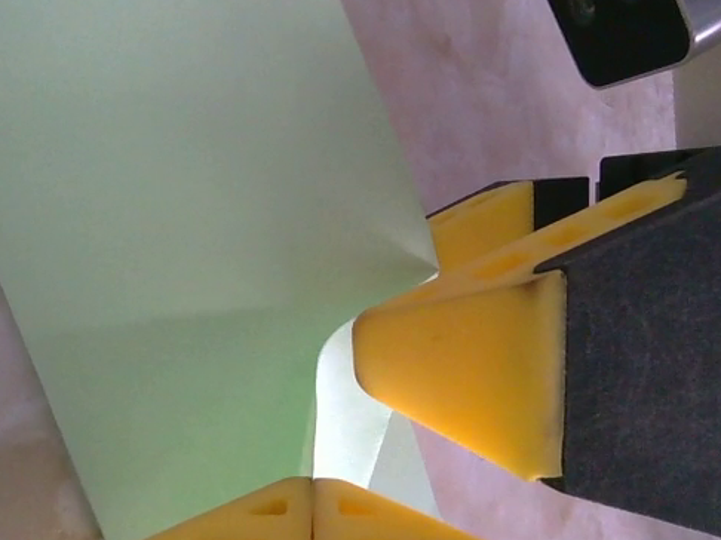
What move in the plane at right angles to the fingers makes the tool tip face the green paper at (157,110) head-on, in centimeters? 3.7 centimeters left and 5.1 centimeters up, then it's aligned.
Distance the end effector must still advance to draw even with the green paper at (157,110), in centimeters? 7.5 centimeters in the pointing direction.
